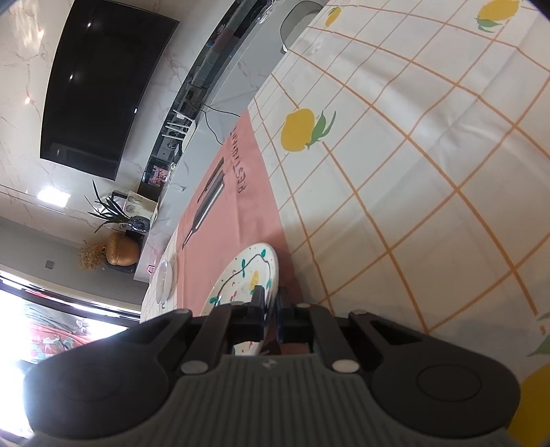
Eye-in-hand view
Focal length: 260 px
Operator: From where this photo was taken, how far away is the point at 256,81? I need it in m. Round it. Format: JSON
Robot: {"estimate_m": 1.18}
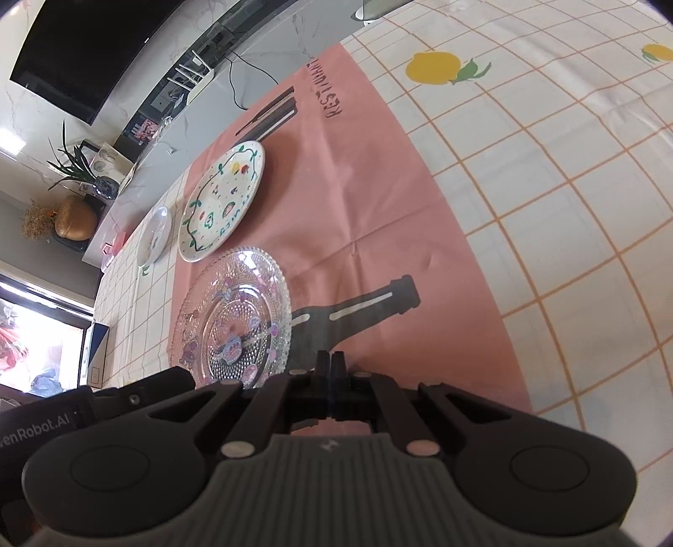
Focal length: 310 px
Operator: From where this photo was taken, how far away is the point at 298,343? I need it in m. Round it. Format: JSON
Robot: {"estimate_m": 0.19}
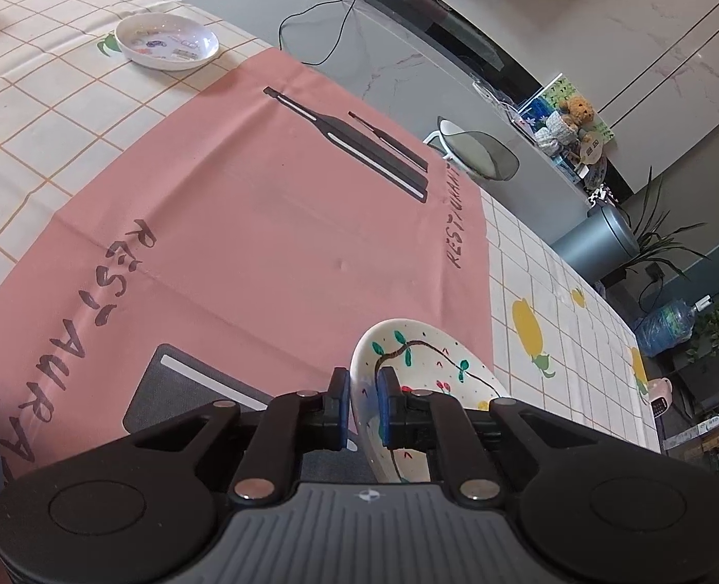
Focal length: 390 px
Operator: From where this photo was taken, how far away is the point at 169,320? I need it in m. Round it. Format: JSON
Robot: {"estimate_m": 0.16}
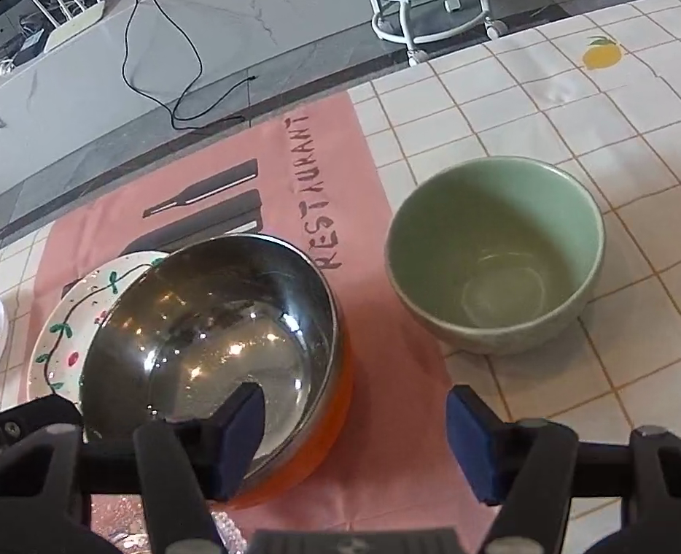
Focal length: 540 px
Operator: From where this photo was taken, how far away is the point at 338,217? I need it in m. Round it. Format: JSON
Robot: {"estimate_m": 0.34}
